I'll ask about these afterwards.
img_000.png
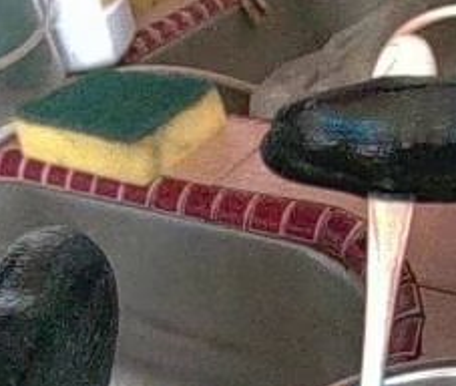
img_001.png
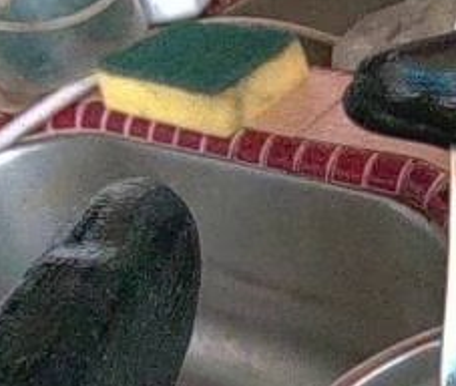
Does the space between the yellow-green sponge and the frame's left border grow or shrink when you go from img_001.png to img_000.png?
shrink
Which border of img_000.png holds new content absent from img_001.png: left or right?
right
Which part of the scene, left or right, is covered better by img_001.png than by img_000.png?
left
